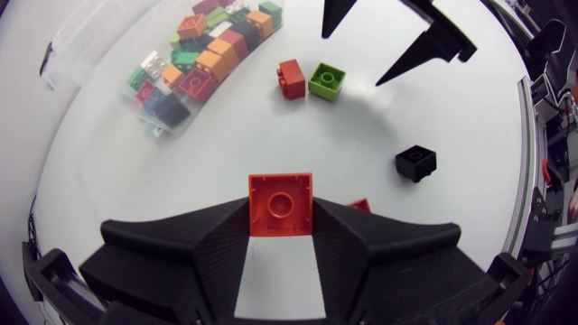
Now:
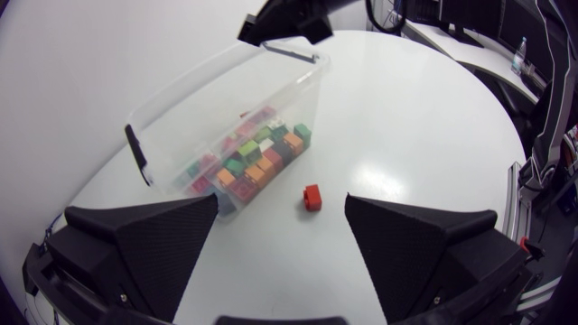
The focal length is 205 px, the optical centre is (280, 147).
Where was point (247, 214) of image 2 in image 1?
[206, 116]
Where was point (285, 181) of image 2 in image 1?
[253, 67]
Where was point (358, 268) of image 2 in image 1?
[371, 176]
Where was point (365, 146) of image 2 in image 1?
[354, 23]
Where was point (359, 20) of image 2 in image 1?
out of view
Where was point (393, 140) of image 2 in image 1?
[388, 19]
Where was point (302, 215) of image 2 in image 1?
[279, 105]
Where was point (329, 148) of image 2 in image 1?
[307, 25]
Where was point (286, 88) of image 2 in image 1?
out of view
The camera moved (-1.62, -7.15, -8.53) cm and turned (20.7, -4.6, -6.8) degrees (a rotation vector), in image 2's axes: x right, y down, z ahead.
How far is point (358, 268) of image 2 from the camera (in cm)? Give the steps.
Match in image 1: (371, 176)
Lens distortion: too large to triangulate
Depth ≈ 24.3 cm
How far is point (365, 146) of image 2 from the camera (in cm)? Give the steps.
Match in image 1: (354, 23)
Lens distortion: too large to triangulate
Depth ≈ 37.9 cm
